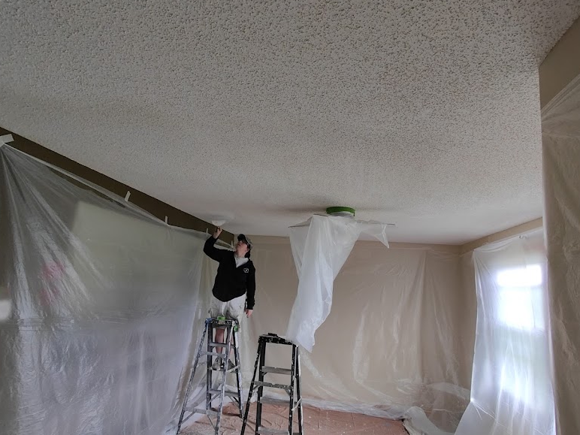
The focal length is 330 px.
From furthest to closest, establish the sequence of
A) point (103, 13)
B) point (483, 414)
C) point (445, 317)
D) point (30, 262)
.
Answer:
point (445, 317) → point (483, 414) → point (30, 262) → point (103, 13)

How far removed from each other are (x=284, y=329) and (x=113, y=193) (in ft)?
8.24

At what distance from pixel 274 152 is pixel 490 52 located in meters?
0.84

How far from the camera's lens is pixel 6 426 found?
1.19m

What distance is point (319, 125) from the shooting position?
3.82 feet

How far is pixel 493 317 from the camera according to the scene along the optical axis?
2400 millimetres

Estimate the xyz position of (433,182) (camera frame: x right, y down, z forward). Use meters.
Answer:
(0.73, -0.17, 1.66)

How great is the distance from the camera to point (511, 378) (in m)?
2.07

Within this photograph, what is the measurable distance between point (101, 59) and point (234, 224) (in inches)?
91.8

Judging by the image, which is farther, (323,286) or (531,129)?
(323,286)

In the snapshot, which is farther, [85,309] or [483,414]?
[483,414]

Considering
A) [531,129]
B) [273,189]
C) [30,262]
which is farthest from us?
[273,189]

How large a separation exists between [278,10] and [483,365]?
2869 millimetres

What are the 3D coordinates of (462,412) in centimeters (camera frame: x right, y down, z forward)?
(169, 192, 307)

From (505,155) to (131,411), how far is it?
2380mm

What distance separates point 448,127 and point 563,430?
2.88ft

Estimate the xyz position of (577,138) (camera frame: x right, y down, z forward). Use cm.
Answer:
(54, -15, 61)

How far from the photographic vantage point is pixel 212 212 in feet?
8.91

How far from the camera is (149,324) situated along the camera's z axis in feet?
7.12

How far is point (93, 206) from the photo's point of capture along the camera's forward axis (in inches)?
65.6

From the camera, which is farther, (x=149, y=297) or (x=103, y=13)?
(x=149, y=297)

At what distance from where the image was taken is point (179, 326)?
8.47ft

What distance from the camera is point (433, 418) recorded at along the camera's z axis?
10.4ft
